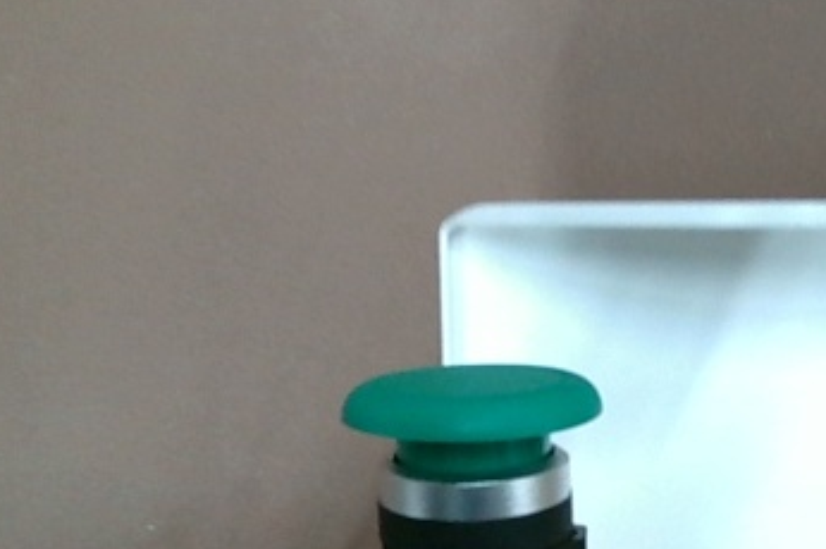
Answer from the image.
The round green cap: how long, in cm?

I'd guess 3.2 cm.

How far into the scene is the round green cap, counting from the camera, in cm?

The depth is 12.2 cm.

